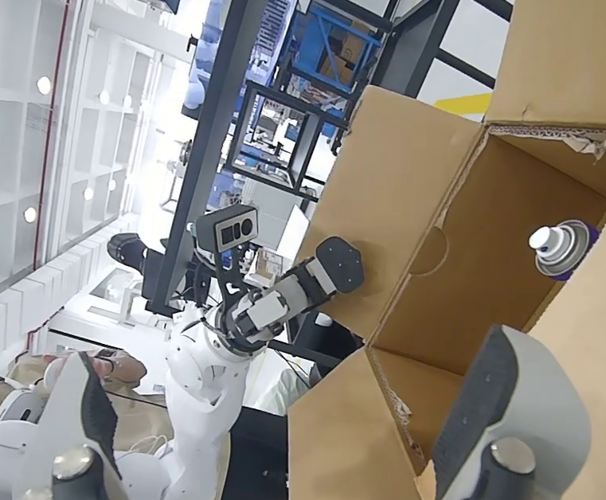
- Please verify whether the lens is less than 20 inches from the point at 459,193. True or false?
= true
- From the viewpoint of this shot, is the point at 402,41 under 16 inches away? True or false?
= false
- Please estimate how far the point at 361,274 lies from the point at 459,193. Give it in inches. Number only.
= 4.7
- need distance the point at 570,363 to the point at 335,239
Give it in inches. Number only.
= 10.1
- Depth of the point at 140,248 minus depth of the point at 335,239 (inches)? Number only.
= 61.4
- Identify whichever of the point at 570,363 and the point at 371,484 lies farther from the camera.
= point at 371,484
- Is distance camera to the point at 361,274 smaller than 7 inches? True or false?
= false
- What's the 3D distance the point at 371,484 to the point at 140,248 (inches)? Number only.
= 75.6
